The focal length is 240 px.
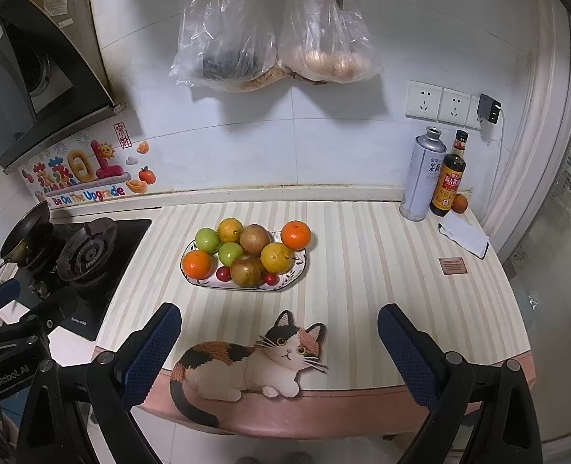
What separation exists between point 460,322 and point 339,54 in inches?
21.56

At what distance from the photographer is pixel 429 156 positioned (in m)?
0.458

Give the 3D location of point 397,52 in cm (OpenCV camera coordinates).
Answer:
(23.8, -37.6, 37.2)

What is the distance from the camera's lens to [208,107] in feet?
1.632

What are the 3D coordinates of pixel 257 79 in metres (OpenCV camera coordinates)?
(-0.052, -0.299, 0.411)

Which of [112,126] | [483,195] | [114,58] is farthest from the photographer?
[483,195]

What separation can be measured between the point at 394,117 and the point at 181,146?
534mm

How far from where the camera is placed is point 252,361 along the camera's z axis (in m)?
0.380

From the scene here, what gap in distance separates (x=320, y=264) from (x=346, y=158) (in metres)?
0.273

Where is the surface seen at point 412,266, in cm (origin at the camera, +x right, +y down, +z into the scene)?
(28.4, 7.5, 49.3)

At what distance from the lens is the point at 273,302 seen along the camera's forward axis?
1.522ft

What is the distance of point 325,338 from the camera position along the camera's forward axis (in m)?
0.403

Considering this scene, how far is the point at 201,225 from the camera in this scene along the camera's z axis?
634 millimetres

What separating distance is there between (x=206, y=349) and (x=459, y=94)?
0.779m

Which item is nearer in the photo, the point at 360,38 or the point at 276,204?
the point at 360,38

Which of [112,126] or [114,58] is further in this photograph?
[112,126]

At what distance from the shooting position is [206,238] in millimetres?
520

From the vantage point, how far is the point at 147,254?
22.55 inches

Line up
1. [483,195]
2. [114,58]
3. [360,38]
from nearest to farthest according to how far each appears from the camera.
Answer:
[360,38]
[114,58]
[483,195]

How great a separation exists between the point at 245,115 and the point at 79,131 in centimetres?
54.0

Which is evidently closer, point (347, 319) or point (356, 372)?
point (356, 372)

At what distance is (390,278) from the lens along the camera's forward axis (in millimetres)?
479

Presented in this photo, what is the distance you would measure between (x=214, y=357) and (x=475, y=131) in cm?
80.3
